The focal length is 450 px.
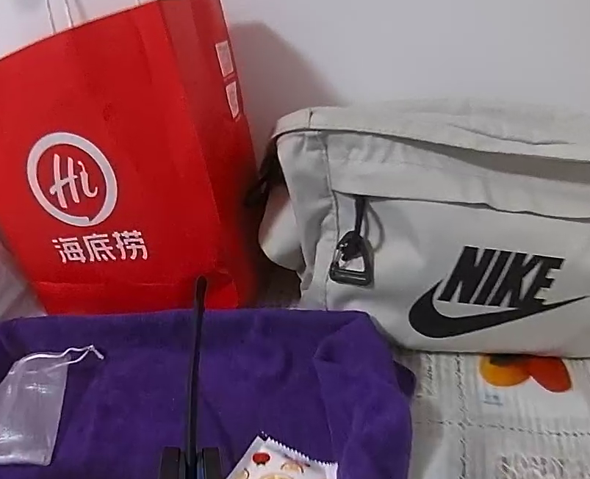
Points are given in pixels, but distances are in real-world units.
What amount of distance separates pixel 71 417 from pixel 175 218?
0.180 metres

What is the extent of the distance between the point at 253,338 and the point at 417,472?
0.160 m

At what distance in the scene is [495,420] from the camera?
285 millimetres

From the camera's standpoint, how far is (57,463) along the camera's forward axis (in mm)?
265

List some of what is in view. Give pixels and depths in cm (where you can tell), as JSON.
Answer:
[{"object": "red paper bag", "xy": [122, 161], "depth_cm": 31.5}, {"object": "grey Nike bag", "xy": [475, 227], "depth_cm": 29.5}, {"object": "clear drawstring pouch", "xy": [26, 411]}, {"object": "black watch strap", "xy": [197, 374]}]

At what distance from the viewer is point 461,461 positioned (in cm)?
26.1

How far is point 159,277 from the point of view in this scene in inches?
14.34

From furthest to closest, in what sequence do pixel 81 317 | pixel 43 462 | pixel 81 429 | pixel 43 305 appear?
1. pixel 43 305
2. pixel 81 317
3. pixel 81 429
4. pixel 43 462

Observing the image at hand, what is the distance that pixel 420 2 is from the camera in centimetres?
35.3

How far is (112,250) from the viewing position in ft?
1.180

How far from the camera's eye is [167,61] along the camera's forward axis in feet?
0.908

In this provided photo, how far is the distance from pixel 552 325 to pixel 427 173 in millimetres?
147

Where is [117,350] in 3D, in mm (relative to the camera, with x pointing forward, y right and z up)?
(359, -151, -94)

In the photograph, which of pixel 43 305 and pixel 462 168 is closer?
pixel 462 168

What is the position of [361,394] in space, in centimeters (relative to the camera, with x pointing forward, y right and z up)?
(26.8, 4.4, -9.3)

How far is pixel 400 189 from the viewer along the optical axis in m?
0.303

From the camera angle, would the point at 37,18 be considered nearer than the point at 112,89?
No

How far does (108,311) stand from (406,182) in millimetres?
288
